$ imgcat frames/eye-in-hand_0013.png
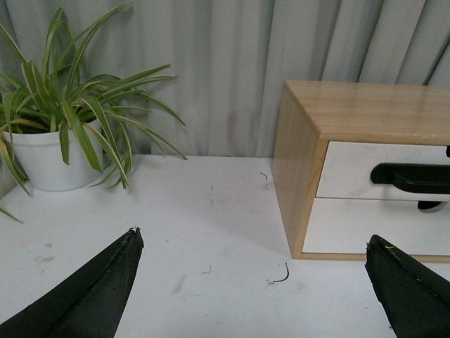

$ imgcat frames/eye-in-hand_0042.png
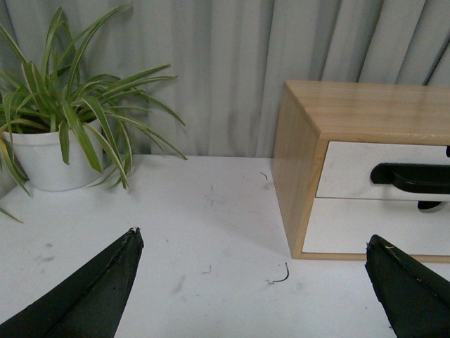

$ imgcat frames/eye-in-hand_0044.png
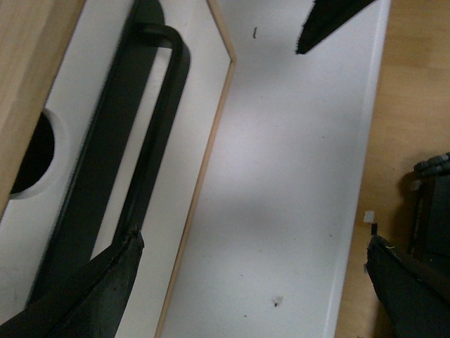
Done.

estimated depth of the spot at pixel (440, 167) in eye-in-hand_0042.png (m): 0.339
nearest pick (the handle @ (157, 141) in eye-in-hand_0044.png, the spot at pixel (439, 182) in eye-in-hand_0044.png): handle @ (157, 141) in eye-in-hand_0044.png
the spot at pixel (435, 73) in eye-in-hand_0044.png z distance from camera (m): 0.945
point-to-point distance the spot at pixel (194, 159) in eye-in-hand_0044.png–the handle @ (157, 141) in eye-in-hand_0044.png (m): 0.141
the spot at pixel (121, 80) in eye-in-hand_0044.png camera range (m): 0.147
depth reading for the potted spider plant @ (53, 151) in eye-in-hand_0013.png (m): 0.497
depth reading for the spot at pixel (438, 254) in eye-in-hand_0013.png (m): 0.417
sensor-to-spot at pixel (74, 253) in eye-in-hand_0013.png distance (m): 0.427
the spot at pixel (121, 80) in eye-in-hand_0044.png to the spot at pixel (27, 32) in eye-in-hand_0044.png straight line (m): 0.045
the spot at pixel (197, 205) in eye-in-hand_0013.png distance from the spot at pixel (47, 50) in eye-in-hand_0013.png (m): 0.410
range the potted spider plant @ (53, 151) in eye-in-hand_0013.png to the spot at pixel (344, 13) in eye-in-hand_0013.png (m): 0.587
